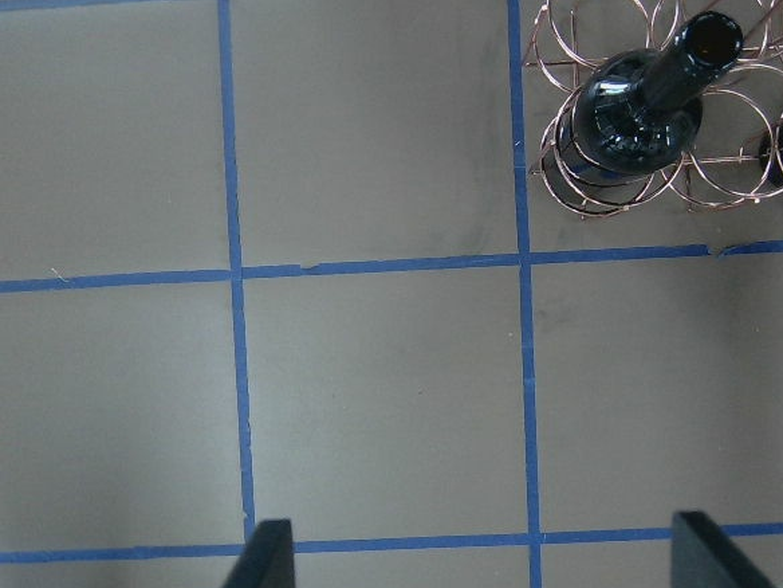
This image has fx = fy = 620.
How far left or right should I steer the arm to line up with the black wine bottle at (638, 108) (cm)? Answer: The off-center distance of the black wine bottle at (638, 108) from the gripper centerline is 9.9 centimeters right.
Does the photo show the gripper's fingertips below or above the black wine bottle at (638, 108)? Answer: The gripper's fingertips appear below the black wine bottle at (638, 108) in the photo.
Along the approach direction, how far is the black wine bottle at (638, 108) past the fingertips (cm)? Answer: Only counting the approach direction, the black wine bottle at (638, 108) is forward of the fingertip plane by 18.8 centimeters.
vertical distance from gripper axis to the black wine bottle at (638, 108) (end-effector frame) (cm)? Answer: Measured in the wrist cam image, the black wine bottle at (638, 108)'s vertical distance from the end effector's aim line is 14.5 centimeters up.
